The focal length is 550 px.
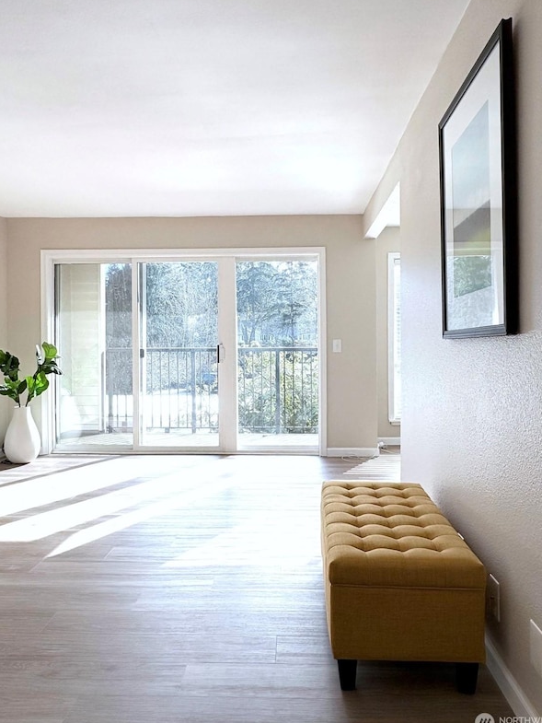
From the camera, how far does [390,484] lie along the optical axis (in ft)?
9.26

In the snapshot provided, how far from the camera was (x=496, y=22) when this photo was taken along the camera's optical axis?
188cm

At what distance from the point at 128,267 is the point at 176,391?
142 centimetres

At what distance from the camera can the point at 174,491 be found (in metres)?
4.41

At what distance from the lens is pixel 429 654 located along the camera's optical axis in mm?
1835

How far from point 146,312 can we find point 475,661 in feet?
15.8

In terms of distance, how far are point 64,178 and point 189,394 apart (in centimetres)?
247

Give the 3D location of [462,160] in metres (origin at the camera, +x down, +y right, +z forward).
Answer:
(-0.80, 0.76, 2.20)

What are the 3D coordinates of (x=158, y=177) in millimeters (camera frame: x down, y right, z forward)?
(-1473, -898, 4430)

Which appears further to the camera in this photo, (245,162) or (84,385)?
(84,385)

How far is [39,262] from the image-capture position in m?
5.88

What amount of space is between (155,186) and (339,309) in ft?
7.28

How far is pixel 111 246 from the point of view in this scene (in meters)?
5.85

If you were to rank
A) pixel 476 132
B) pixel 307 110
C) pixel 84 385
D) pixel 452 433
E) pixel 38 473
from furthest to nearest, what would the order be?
pixel 84 385, pixel 38 473, pixel 307 110, pixel 452 433, pixel 476 132

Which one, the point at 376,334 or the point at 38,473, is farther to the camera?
the point at 376,334

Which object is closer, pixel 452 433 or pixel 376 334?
pixel 452 433

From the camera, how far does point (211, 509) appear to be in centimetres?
389

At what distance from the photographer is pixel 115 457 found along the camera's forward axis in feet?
19.0

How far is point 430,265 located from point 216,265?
3344mm

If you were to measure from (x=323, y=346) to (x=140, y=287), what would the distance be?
6.70 feet

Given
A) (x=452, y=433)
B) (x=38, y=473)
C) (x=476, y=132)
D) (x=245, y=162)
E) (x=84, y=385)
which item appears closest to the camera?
(x=476, y=132)

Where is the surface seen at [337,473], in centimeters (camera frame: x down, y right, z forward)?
(100, 59, 496)

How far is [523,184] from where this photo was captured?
1.66 metres
